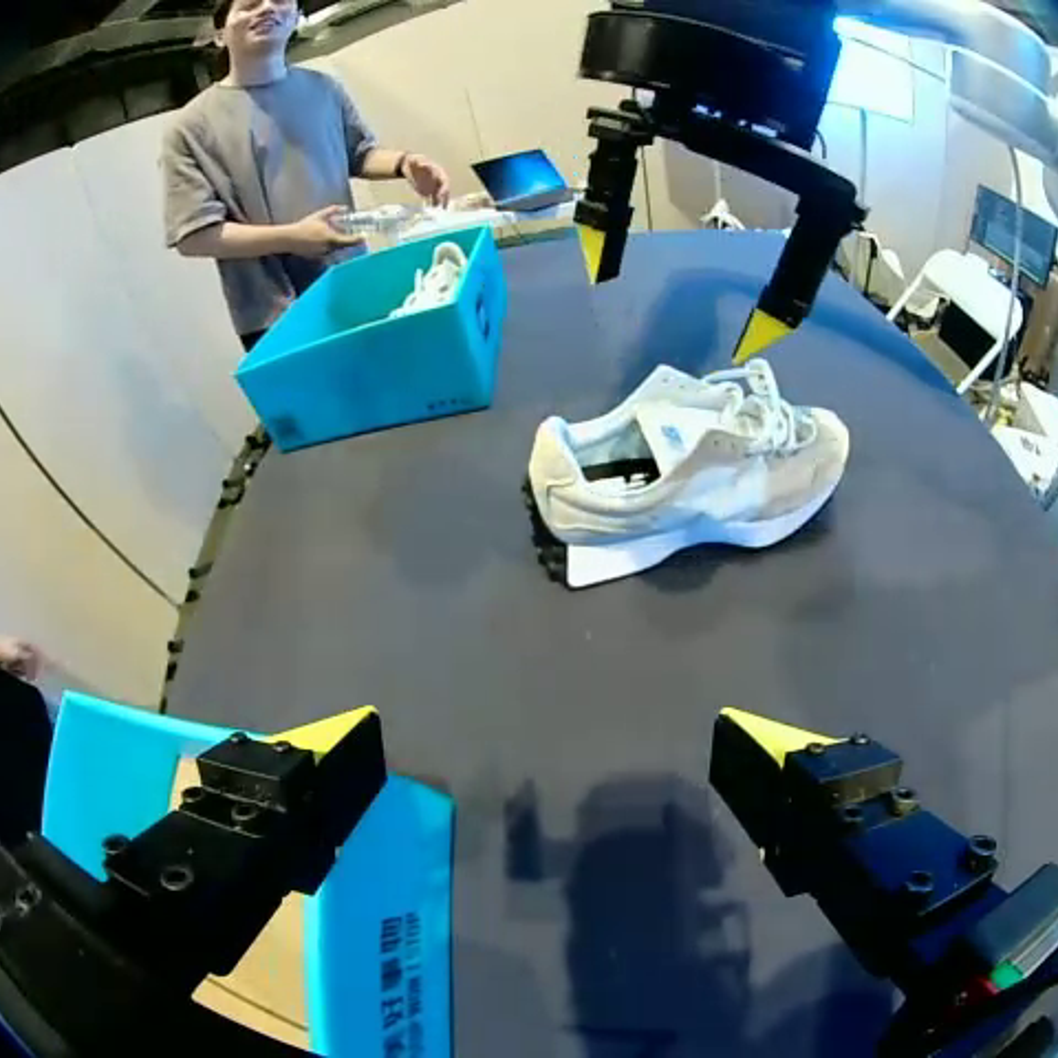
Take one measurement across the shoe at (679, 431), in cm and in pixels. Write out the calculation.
True size ≈ 13.9 cm
Edges: (665, 367), (704, 546)
Apparent size = sqrt((704 - 665)^2 + (546 - 367)^2) = 183 px
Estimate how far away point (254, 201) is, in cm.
61.0
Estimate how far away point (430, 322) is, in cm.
42.8
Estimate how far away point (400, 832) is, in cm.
19.8
